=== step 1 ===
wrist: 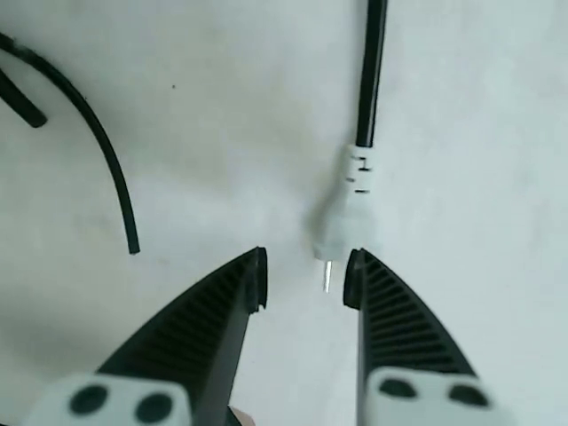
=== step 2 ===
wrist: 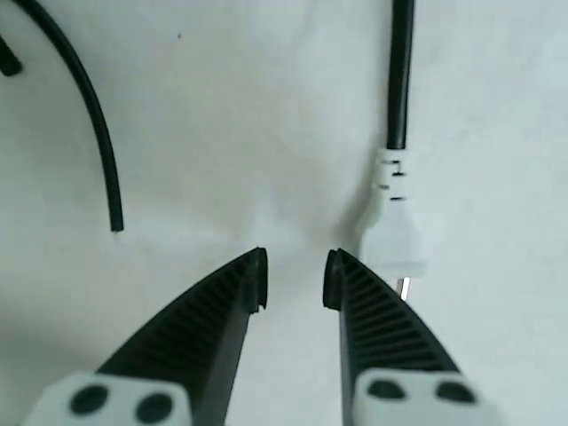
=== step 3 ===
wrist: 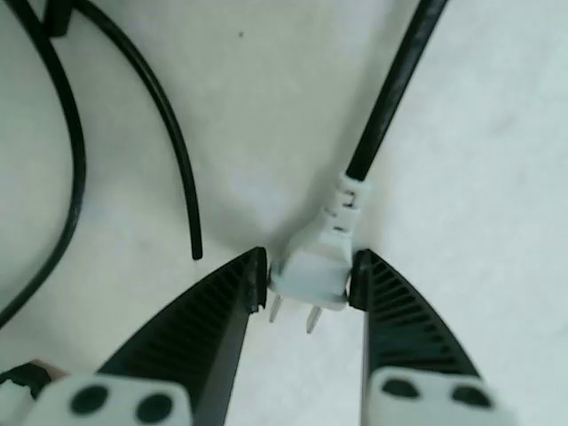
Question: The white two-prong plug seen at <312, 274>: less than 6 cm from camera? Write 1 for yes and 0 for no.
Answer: 0

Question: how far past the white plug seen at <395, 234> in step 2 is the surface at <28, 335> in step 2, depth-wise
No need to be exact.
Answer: I'd say 3 cm.

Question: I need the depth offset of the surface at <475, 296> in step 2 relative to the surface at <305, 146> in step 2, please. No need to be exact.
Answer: My estimate is 2 cm.

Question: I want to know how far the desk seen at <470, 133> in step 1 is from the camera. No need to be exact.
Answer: The camera is 12 cm from the desk seen at <470, 133> in step 1.

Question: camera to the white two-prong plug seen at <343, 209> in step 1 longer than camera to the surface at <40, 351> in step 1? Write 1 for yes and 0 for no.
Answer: 0

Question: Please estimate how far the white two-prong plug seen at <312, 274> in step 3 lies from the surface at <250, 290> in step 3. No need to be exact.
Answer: Just about 2 cm.

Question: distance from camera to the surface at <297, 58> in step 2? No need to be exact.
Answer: It's 10 cm away.

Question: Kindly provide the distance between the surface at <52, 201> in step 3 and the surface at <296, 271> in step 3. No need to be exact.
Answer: About 7 cm, straight-line.

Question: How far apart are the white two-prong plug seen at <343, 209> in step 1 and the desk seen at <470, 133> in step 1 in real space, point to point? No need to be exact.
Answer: About 5 cm, straight-line.

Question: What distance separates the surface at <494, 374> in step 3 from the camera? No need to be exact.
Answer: Approximately 14 cm.

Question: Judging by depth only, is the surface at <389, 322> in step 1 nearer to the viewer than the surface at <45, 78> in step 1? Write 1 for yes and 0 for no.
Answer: 1

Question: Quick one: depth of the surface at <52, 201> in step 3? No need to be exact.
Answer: Estimated at 12 cm.

